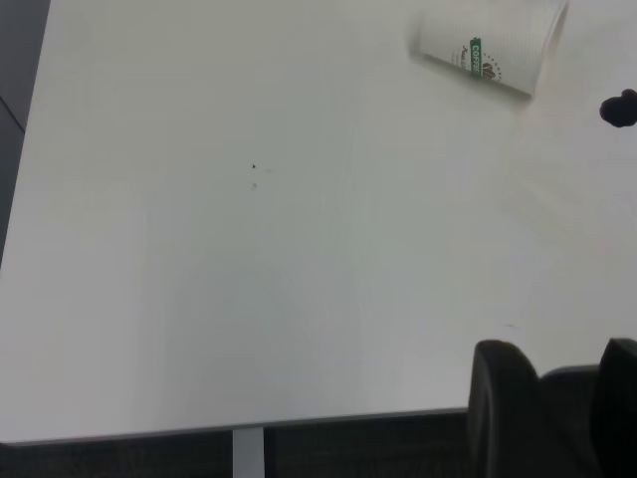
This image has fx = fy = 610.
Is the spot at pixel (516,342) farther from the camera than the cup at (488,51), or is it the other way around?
The cup at (488,51), by depth.
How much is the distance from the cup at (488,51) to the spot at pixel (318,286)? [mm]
Roughly 270 millimetres in a straight line.
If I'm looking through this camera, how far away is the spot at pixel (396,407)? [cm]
It's 46.8 centimetres away.
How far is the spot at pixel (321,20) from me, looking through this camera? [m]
The depth is 0.650 metres.
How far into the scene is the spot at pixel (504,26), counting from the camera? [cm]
Its depth is about 54.9 centimetres.
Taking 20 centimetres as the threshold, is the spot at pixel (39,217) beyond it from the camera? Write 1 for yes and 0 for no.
1
